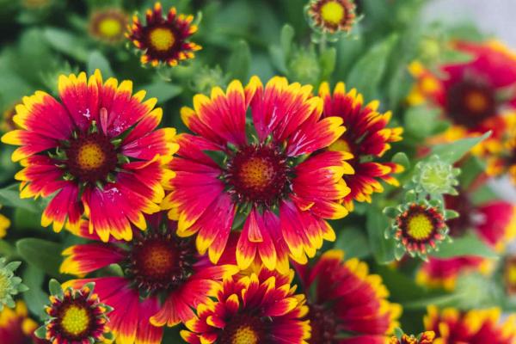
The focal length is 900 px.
For this photo, is the daisy-like flower at pixel (258, 173) or the surface at (412, 34) closer to the camera?
Answer:
The daisy-like flower at pixel (258, 173)
Report the depth value at the surface at (507, 86).
Answer:
49.7 cm
20 cm — is the dark red flower center at pixel (257, 175) closer than that to the camera? Reply YES or NO.
Answer:
NO
Please determine how far apart the dark red flower center at pixel (257, 175) and the flower center at pixel (161, 261) are.
Answer:
5.2 cm
Camera distance of the flower center at pixel (161, 261)?
Answer:
35.4 cm
How far away from the viewer does the surface at (272, 248) sit?
Answer:
33.0 cm
What's the depth of the surface at (163, 45) in this frame?
Answer:
35.7 cm
